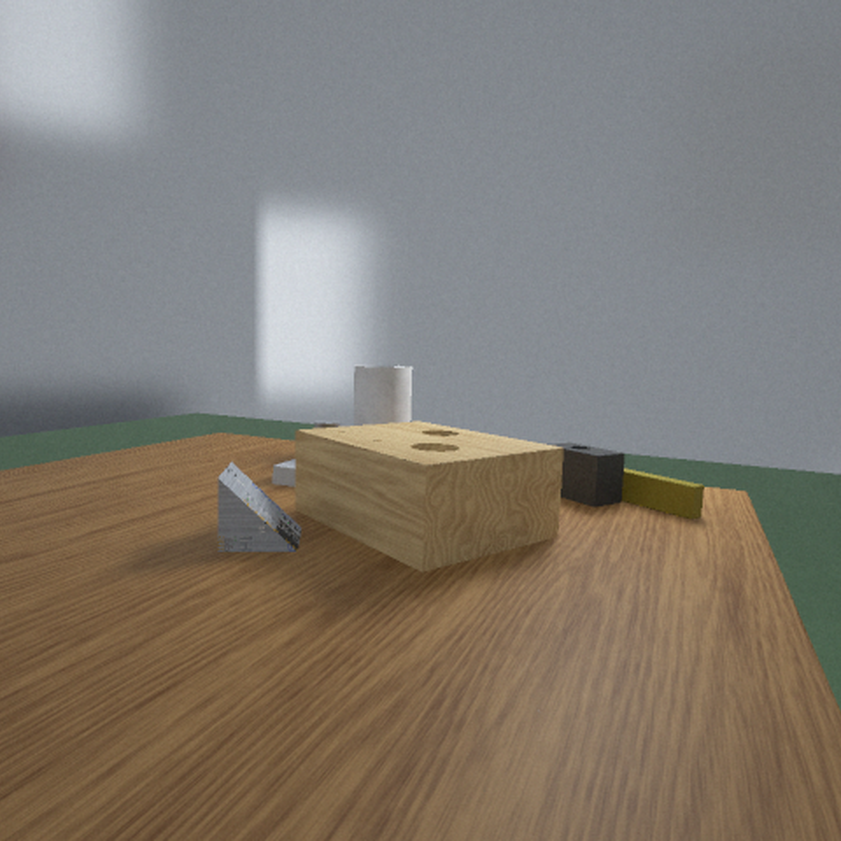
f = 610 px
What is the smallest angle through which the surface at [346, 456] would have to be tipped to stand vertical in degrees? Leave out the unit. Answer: 0
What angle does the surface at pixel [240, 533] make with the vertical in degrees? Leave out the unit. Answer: 0
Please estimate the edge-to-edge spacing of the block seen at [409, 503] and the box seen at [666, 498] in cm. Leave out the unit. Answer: 15.2
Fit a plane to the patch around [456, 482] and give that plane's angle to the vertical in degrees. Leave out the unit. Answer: 0
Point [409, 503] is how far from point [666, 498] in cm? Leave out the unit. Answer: 30.1
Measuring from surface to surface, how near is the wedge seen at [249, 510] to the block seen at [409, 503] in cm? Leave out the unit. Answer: 2.1
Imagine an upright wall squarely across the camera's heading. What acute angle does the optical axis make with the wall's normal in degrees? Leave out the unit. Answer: 7
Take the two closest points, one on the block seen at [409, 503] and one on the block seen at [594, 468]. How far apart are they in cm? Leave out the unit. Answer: 10.9
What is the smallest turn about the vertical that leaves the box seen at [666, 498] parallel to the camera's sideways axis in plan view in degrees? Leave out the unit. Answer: 54
